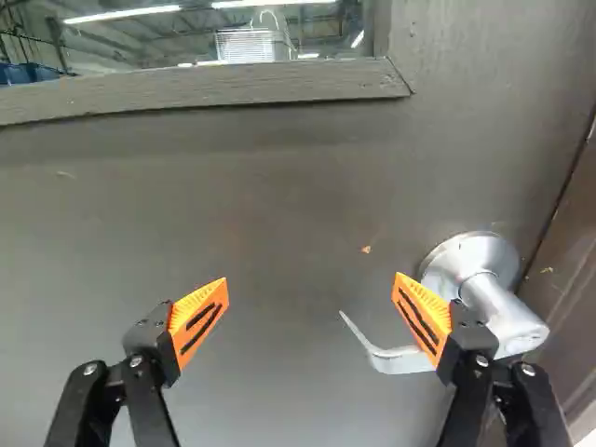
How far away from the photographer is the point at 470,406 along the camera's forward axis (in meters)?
0.09

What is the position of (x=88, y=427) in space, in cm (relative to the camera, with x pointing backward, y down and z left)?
(-8.1, 7.5, 8.4)

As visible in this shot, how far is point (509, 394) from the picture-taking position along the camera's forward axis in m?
0.10

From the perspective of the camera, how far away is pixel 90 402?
87 millimetres

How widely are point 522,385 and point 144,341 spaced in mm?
175

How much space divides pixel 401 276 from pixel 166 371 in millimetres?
164

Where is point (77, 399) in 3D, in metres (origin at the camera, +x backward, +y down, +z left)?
(-0.086, 0.068, 0.093)

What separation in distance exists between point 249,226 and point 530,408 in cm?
25.7

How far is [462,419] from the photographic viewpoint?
0.269 ft

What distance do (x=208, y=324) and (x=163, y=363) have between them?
4.5 centimetres

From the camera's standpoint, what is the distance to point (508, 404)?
0.10m

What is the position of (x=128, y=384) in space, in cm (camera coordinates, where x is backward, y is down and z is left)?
(-9.4, 6.5, 7.7)

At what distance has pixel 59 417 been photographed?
0.260 feet

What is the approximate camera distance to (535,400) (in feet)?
0.28

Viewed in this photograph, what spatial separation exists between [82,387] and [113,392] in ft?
0.05

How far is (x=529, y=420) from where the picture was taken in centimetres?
8.2

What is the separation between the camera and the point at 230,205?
0.858 ft

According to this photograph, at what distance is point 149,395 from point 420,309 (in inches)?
5.86
